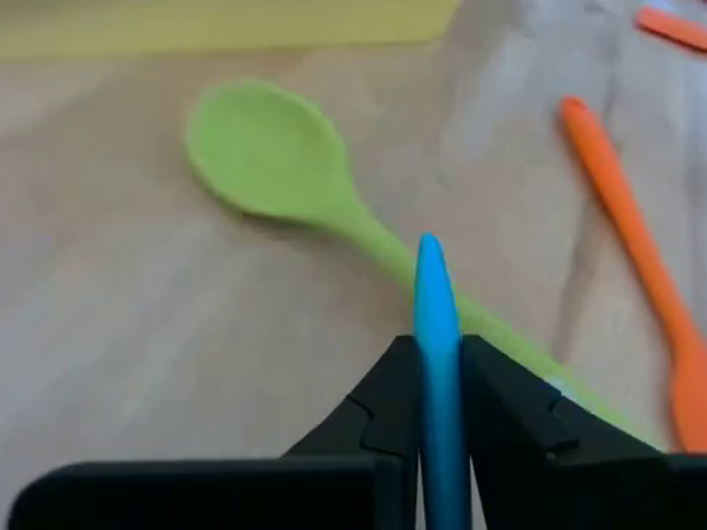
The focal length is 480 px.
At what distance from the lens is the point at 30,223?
0.472ft

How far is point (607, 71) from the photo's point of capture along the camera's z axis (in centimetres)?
27.2

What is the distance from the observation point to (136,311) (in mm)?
133

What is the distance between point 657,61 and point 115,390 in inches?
13.85

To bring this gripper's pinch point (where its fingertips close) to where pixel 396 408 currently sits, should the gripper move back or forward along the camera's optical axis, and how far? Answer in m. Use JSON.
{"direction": "back", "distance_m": 0.038}

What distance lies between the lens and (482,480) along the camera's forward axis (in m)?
0.082

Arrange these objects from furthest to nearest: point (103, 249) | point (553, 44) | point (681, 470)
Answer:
point (553, 44) > point (103, 249) > point (681, 470)

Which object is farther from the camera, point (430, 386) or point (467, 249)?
point (467, 249)

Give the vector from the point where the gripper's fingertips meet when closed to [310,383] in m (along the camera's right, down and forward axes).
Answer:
(-0.030, 0.012, 0.021)

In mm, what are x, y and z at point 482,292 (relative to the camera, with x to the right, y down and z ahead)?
(43, 9, 157)

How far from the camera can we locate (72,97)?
6.99 inches

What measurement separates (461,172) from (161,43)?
0.137 m

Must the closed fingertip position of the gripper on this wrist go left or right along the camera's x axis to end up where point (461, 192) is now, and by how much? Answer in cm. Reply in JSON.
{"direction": "right", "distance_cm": 2.5}

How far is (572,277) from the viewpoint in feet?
0.554

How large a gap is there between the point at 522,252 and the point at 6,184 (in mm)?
169

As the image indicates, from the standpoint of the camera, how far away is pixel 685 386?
145 mm

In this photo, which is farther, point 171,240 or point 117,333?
point 171,240

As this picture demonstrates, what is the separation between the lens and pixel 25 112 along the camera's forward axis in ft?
0.555

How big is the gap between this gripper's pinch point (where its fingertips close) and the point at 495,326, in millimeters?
46

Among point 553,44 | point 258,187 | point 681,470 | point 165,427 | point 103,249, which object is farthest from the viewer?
point 553,44

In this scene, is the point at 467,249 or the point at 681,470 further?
the point at 467,249

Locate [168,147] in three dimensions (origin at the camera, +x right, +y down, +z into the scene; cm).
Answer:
(-6.4, -4.1, 17.1)

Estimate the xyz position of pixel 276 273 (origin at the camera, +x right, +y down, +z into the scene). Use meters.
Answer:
(-0.023, 0.002, 0.148)

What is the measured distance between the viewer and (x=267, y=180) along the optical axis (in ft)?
0.547

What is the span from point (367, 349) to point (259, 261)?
43 mm

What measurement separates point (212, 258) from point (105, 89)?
0.289 feet

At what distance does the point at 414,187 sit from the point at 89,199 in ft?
0.358
